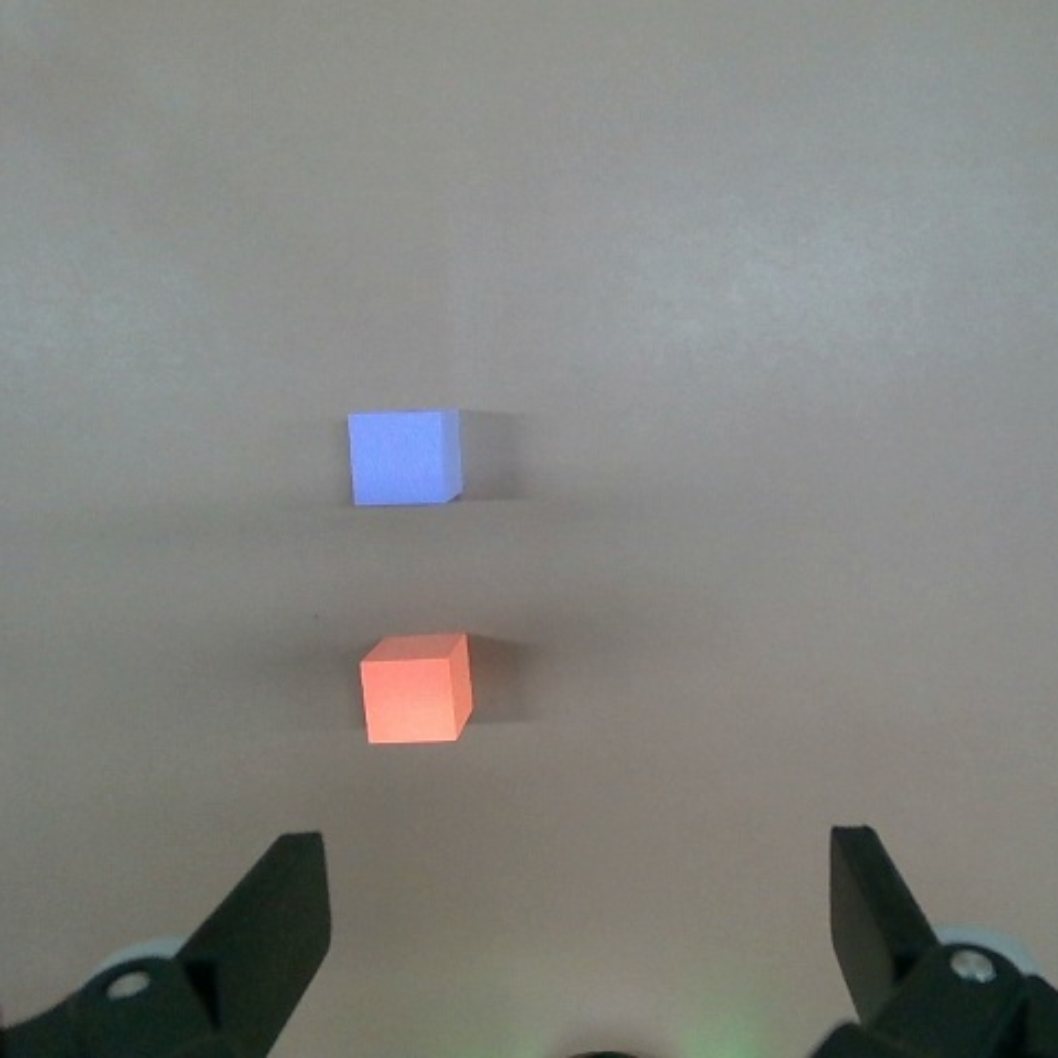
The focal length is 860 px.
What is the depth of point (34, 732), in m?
0.657
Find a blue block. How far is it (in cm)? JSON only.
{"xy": [406, 461], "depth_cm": 55.5}
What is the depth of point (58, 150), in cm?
57.7
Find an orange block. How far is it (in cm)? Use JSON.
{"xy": [417, 688], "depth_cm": 58.3}
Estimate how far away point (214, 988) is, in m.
0.112
